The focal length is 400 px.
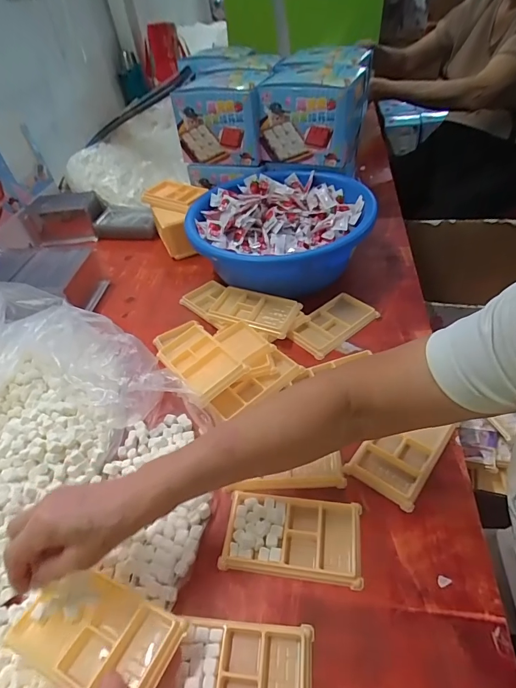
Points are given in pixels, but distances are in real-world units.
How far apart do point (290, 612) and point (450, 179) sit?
130.3cm

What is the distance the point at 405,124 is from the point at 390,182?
0.924m

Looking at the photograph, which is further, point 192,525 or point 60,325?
point 60,325

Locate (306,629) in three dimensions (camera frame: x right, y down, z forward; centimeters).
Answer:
(4.2, 25.3, 34.9)

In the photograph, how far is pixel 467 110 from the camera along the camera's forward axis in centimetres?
111.7

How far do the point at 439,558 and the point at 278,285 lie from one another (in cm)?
42.1

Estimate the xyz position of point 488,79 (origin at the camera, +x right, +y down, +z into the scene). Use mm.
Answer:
(613, -704, 1050)

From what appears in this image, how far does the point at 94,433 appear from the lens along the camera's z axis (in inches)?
19.43

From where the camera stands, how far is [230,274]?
0.645 m

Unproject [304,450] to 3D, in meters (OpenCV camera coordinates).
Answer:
(0.043, 0.098, 0.363)

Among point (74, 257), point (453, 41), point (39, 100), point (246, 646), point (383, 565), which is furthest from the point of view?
point (453, 41)

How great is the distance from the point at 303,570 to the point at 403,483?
0.470 ft

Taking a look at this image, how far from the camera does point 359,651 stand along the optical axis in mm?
339

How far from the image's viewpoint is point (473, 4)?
44.83 inches

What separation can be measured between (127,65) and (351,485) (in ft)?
5.107

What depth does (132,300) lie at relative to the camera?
73.8 cm

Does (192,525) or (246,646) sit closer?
(246,646)

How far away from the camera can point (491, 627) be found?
0.339 m

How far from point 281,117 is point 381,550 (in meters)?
0.703

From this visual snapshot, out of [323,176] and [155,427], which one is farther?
[323,176]

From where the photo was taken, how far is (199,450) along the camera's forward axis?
34.4 cm

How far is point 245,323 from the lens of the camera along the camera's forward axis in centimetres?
60.1

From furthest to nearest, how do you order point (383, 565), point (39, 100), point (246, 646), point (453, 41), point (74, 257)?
point (453, 41)
point (39, 100)
point (74, 257)
point (383, 565)
point (246, 646)
